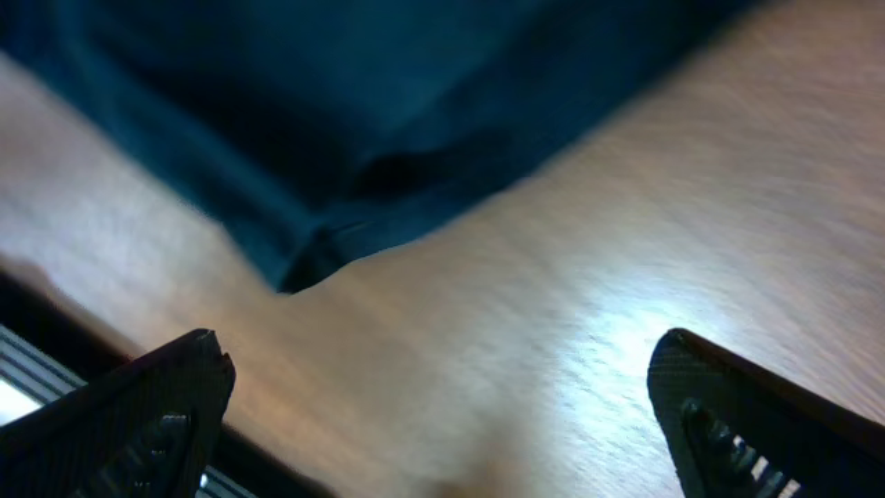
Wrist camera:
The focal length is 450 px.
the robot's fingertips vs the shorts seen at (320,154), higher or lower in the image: lower
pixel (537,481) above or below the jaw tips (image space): below
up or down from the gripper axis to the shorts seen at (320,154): up
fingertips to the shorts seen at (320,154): 4.0 in
